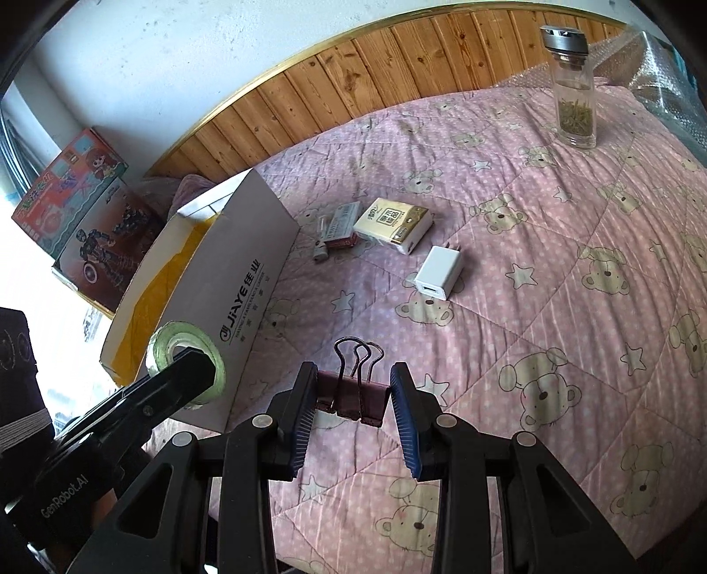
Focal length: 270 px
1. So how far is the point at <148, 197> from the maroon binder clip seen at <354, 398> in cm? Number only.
112.5
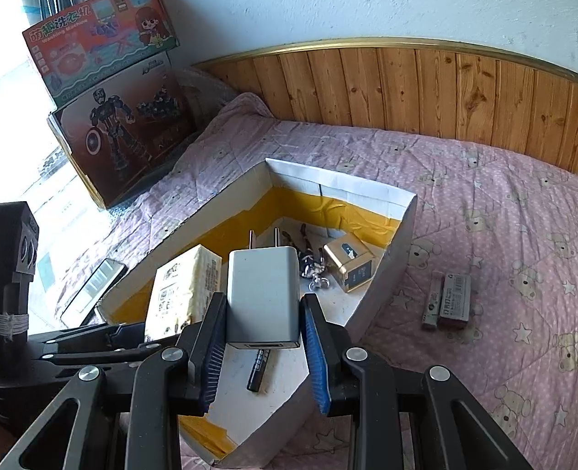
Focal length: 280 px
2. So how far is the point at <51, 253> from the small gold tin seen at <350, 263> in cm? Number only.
81.1
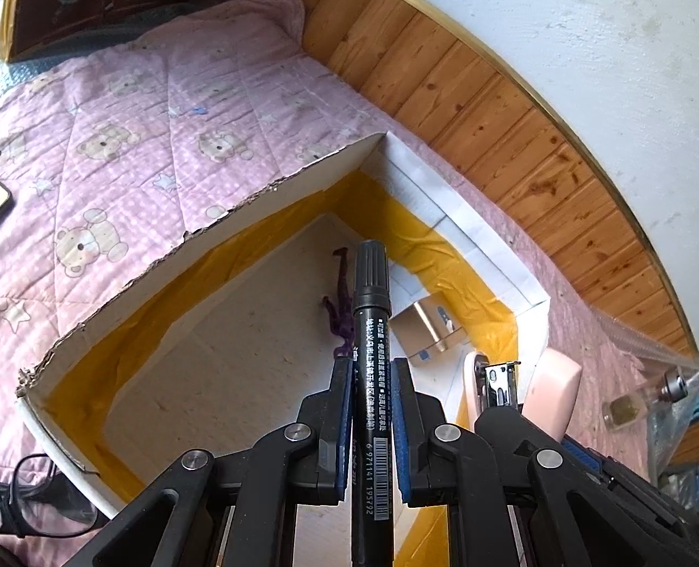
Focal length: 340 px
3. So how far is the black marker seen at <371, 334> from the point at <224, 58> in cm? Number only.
51.6
